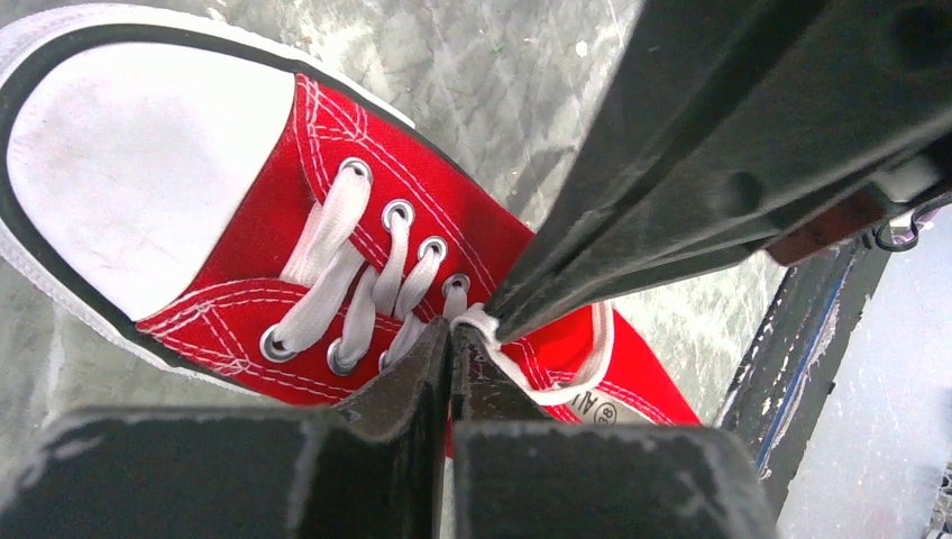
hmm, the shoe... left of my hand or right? Easy: left.
